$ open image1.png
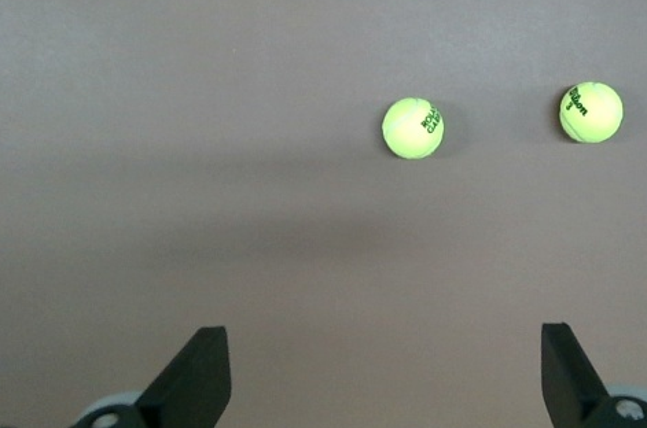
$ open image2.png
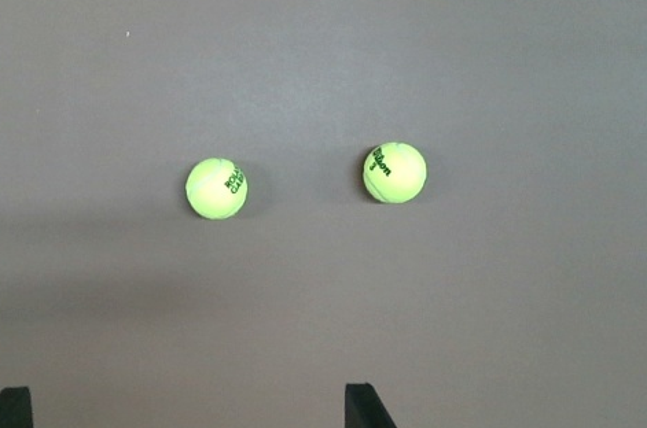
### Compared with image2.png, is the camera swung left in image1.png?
Yes.

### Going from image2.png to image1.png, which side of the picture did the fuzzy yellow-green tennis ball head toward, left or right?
Right.

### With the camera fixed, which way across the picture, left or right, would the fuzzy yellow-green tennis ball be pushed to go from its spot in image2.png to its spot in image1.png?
Right.

